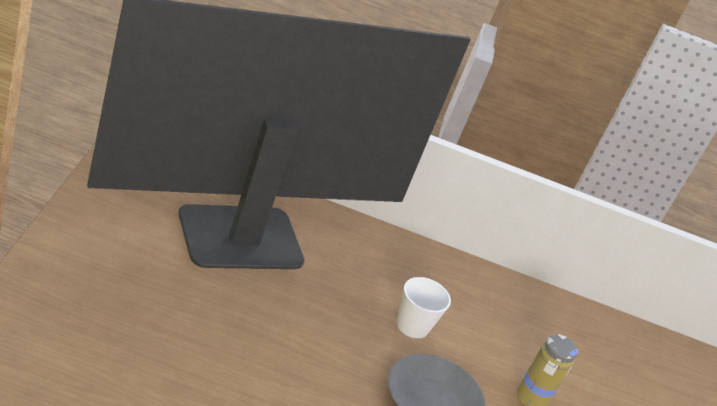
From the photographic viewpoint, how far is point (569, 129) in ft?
12.06

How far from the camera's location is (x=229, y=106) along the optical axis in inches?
70.59

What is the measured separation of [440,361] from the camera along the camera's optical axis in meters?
1.88

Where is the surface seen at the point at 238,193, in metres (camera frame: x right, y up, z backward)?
(-0.216, 0.018, -1.927)

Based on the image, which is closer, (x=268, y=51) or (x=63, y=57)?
(x=268, y=51)

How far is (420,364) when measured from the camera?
186.5 cm

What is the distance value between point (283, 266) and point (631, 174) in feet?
5.76

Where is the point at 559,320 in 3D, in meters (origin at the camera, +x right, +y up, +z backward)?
(0.397, -0.233, -2.107)

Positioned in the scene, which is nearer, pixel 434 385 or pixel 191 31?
pixel 191 31

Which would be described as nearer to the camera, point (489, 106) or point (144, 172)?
point (144, 172)

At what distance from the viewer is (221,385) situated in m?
1.71

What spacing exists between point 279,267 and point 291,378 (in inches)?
10.46

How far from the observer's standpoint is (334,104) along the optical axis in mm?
1858

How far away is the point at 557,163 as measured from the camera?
3756 millimetres

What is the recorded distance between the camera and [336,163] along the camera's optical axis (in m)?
1.95

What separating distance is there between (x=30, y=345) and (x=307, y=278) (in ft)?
1.74

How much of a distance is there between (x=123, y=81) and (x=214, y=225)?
0.39m

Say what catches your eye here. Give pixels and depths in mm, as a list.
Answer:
- cup (424, 299): 1966 mm
- monitor (265, 117): 1832 mm
